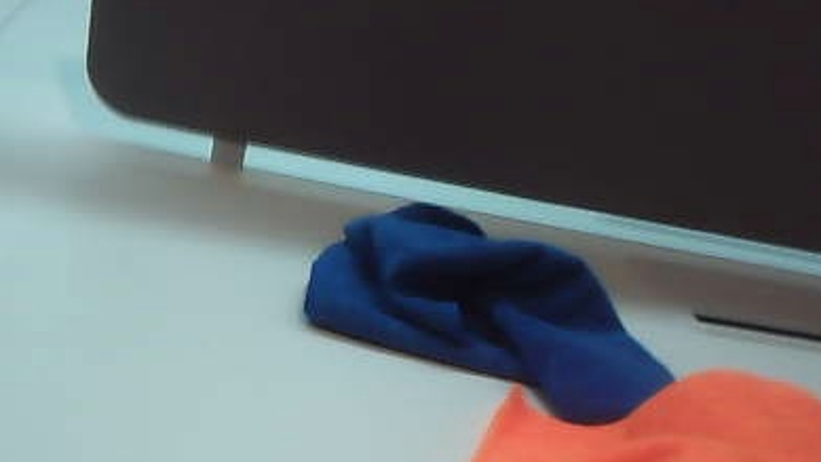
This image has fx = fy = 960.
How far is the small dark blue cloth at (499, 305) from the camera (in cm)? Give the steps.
Physical size: about 7.6 cm
Endpoints: (476, 367), (524, 241)
Apparent size = sqrt((524 - 476)^2 + (367 - 241)^2) = 135 px
Depth = focal length * physical size / apparent size = 960 * 7.6 / 135 = 54.0 cm
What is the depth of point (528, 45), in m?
0.66
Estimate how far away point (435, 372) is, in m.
0.50
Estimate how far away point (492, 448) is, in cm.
43.8
